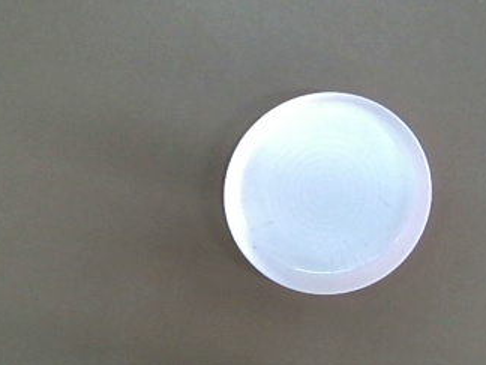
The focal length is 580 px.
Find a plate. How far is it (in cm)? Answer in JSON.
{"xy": [327, 188], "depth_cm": 53.3}
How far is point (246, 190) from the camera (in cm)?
53.3
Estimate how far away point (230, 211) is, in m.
0.52
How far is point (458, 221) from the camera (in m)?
0.54
